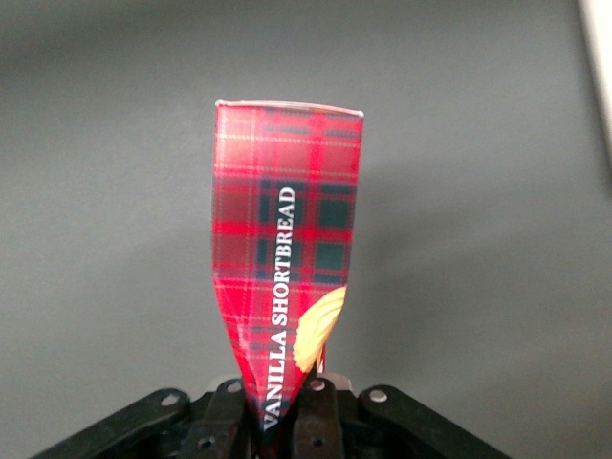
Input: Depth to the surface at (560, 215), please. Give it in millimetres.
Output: 367 mm, roughly.
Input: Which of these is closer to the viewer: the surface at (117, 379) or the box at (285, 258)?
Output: That's the box at (285, 258).
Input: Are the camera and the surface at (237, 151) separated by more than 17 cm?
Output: no
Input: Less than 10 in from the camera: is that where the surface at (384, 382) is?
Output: no
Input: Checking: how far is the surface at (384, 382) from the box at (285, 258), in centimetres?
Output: Close to 33.6 cm.
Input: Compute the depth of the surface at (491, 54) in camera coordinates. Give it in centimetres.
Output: It's roughly 34.9 cm from the lens.
